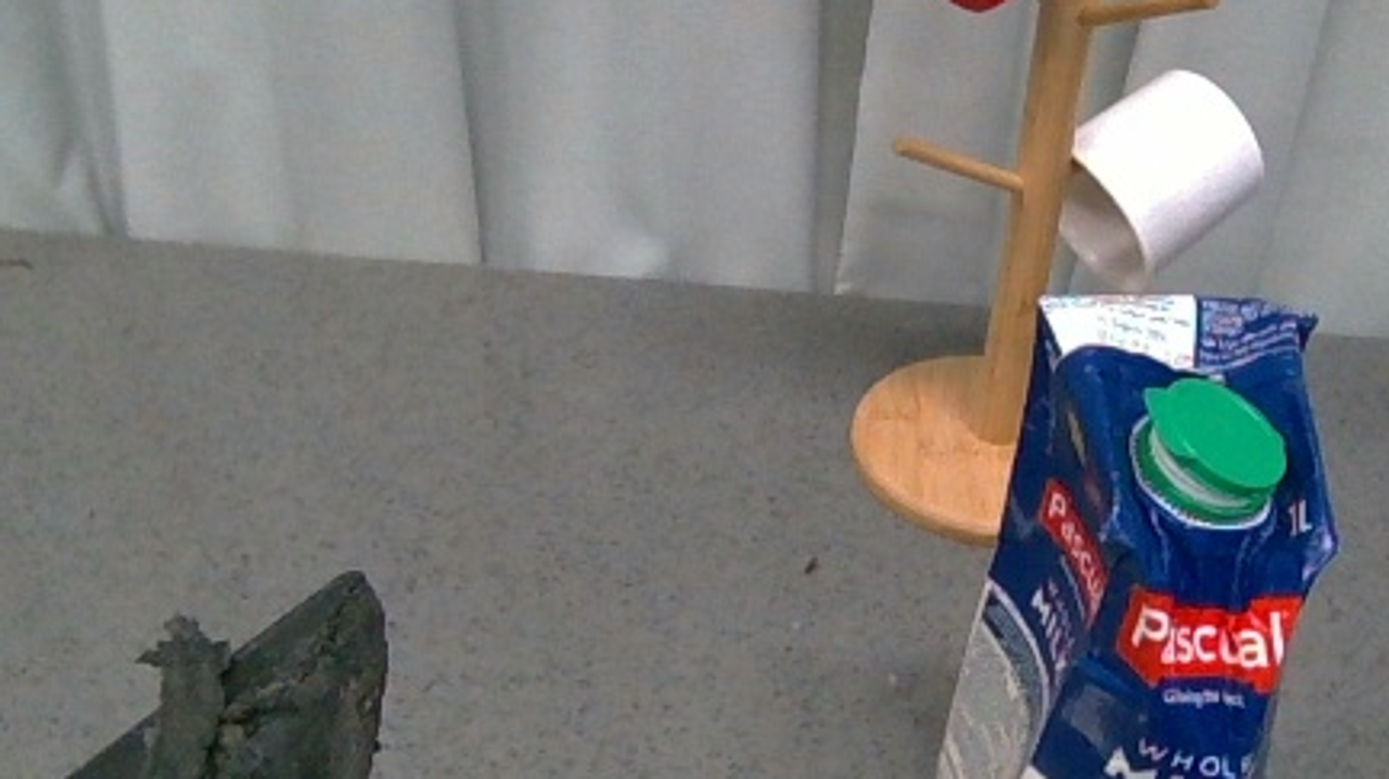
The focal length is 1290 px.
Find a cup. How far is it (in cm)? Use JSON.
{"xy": [1166, 161], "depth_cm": 50.7}
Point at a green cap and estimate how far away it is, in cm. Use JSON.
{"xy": [1210, 450], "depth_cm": 27.0}
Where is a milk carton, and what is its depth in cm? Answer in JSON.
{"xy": [1166, 536], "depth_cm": 27.3}
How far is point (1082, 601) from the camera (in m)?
0.300
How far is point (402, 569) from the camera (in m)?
0.511
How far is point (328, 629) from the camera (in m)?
0.088
